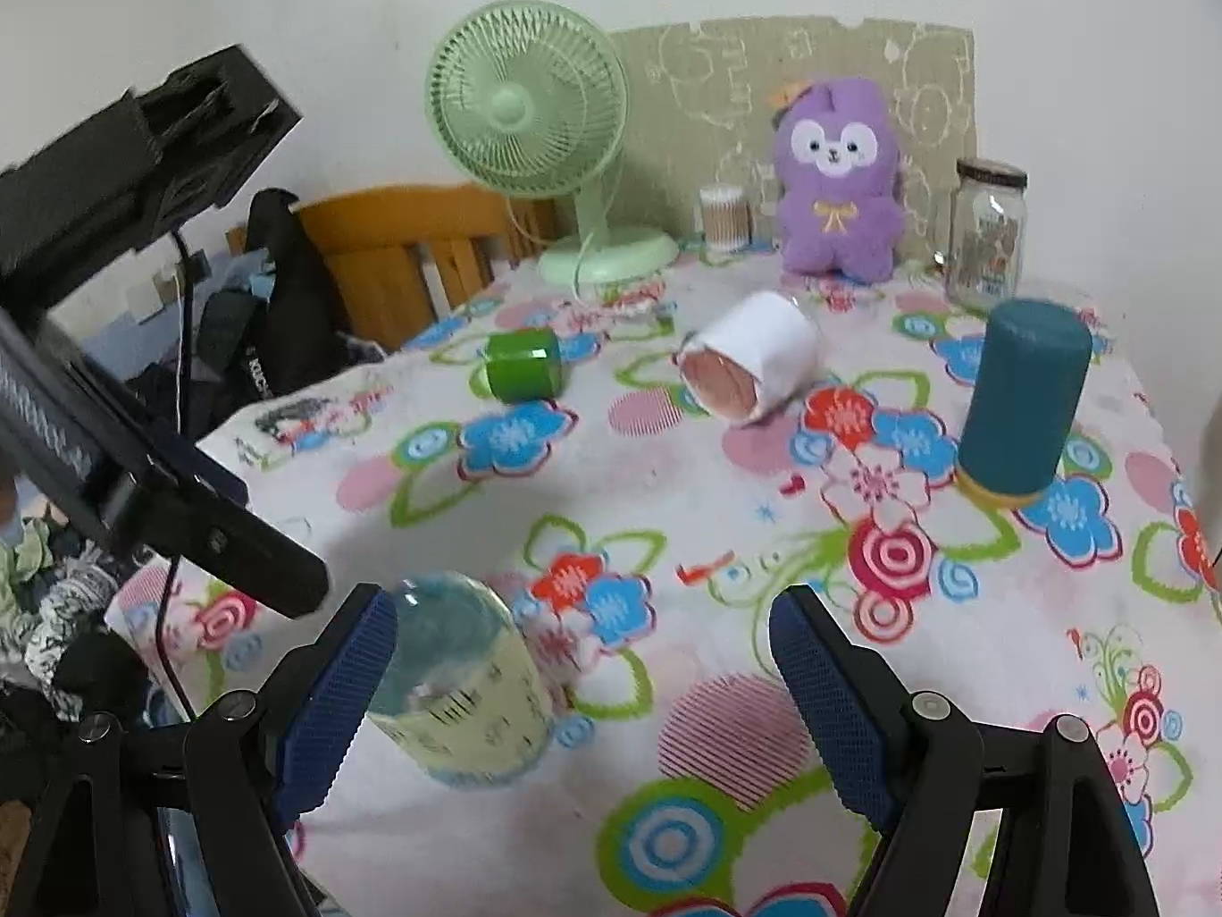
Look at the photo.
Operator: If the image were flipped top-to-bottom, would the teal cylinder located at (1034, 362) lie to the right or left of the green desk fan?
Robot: Right
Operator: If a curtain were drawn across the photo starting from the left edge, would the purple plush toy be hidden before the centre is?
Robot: No
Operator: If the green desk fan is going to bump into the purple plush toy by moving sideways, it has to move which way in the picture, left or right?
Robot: Right
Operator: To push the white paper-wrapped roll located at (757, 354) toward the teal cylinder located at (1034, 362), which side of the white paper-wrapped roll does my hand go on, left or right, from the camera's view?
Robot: Left
